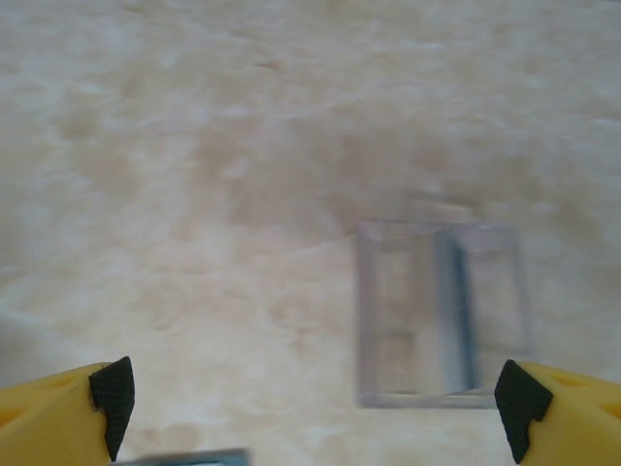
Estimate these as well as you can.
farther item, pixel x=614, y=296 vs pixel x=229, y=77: pixel x=229, y=77
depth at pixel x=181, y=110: 33.5 cm
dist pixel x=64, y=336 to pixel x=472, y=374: 28.8 cm
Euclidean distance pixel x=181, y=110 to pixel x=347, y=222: 18.0 cm
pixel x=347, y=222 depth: 29.0 cm
